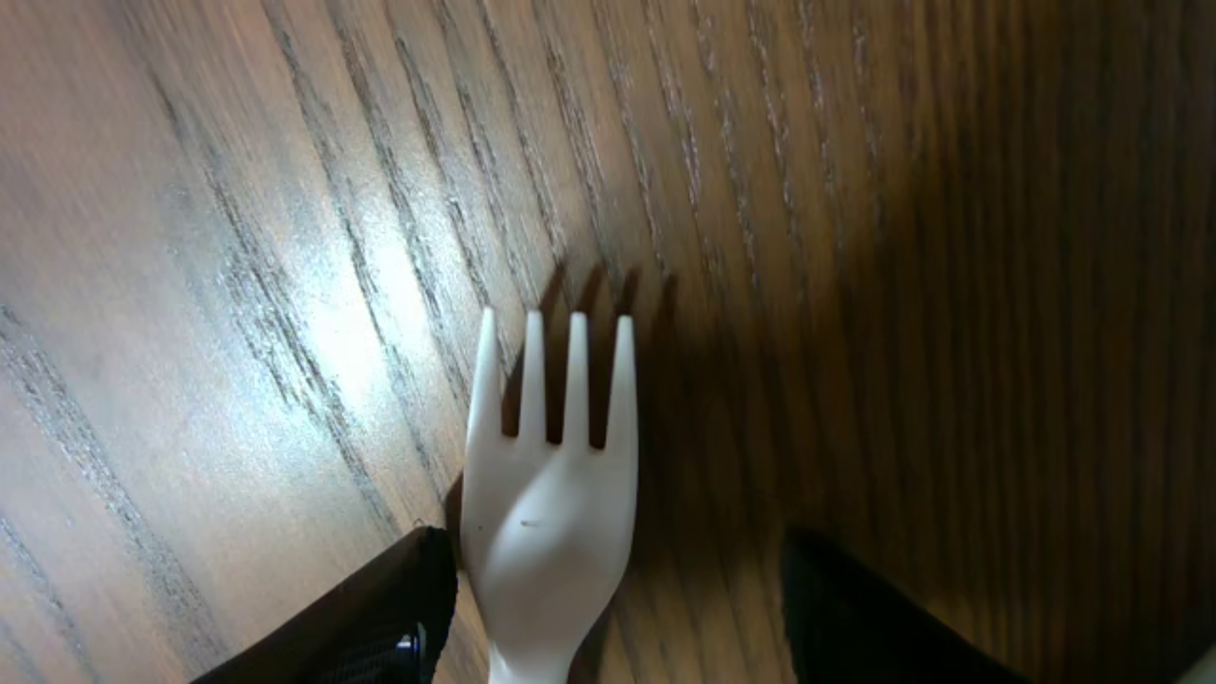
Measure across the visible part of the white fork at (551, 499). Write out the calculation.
Actual size ≈ 2.4 cm
Endpoints: (464, 495), (634, 503)
Apparent size = √((634 - 464)² + (503 - 495)²) = 170 px
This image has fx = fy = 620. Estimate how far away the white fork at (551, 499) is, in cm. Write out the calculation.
Depth = focal length · actual size / apparent size = 620 · 2.4 / 170 = 8.8 cm
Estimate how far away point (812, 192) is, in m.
0.073
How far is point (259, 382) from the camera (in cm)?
8.7
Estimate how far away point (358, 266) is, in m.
0.080
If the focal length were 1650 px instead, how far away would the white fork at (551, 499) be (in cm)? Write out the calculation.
Depth = focal length · actual size / apparent size = 1650 · 2.4 / 170 = 23.3 cm
